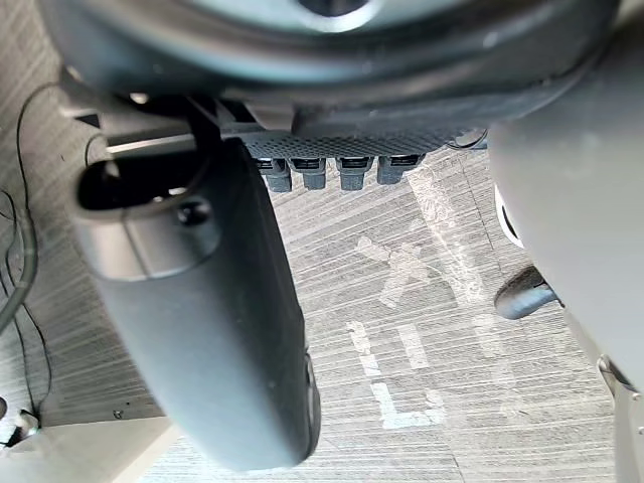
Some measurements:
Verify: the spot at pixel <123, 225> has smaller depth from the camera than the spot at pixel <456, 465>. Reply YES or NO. YES.
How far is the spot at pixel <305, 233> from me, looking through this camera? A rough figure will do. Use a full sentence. The z-distance from the camera to the spot at pixel <305, 233> is 715 mm.
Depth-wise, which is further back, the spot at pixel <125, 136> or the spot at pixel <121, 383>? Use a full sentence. Given the spot at pixel <125, 136> and the spot at pixel <121, 383>, the farther one from the lens is the spot at pixel <121, 383>.
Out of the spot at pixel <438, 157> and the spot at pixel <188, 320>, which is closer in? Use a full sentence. Of the spot at pixel <188, 320> and the spot at pixel <438, 157>, the one nearer the lens is the spot at pixel <188, 320>.
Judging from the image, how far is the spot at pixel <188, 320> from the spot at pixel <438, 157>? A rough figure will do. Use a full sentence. The spot at pixel <188, 320> and the spot at pixel <438, 157> are 596 mm apart.
